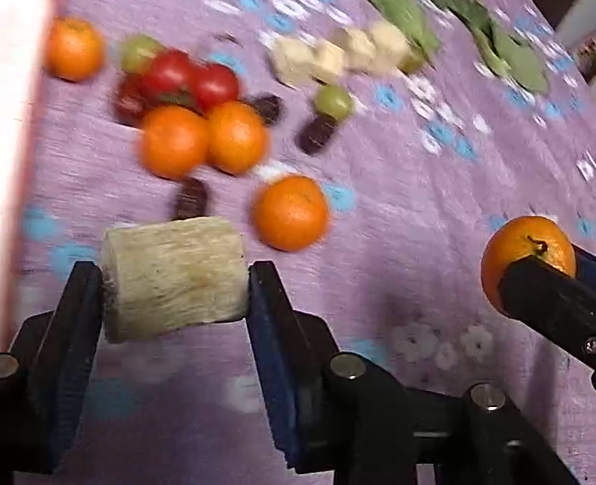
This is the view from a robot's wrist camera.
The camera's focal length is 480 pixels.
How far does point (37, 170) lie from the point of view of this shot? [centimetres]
approx. 19.7 centimetres
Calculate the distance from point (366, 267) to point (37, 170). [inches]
approx. 6.8 inches
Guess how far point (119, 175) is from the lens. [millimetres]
approx. 216 millimetres
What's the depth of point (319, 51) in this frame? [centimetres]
approx. 30.0 centimetres
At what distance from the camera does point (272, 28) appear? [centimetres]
approx. 32.5 centimetres
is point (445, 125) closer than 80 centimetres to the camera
yep
